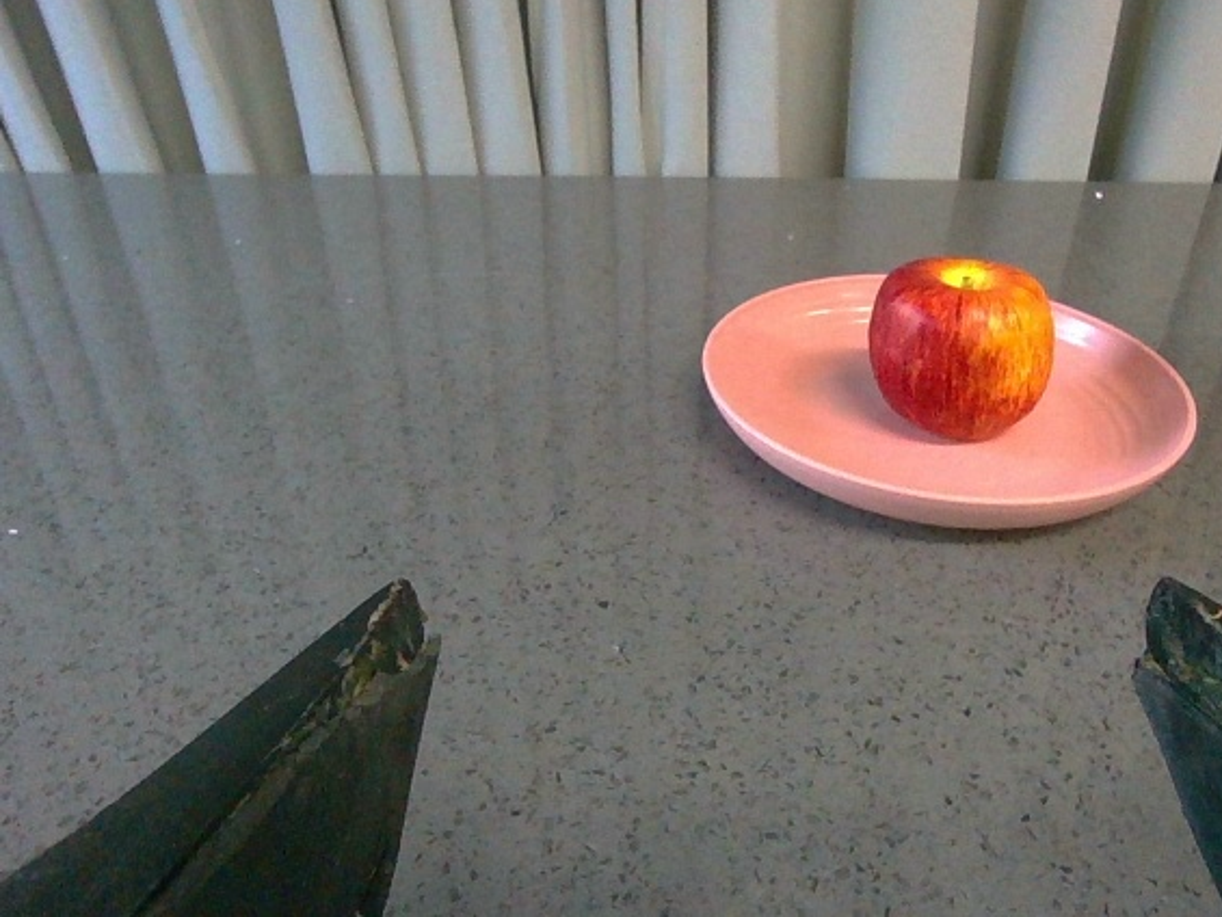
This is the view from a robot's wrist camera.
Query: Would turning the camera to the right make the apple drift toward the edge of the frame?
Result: no
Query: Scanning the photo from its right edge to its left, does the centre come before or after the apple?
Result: after
